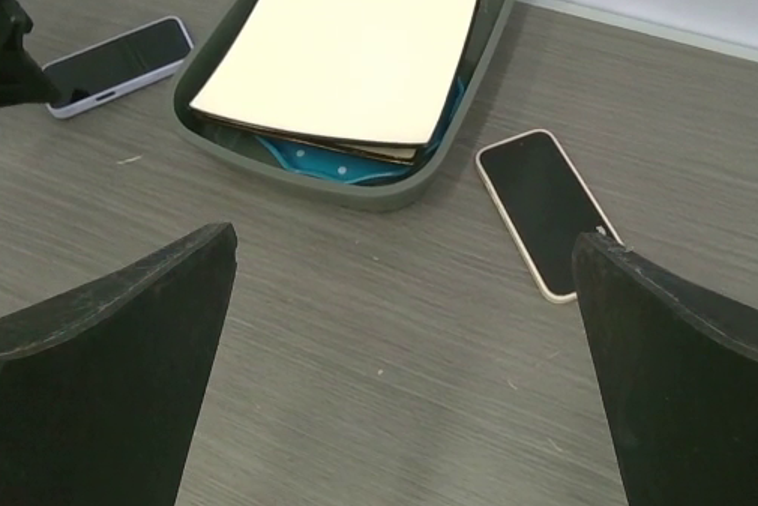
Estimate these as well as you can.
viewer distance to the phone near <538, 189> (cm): 50
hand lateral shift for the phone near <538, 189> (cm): right: 11
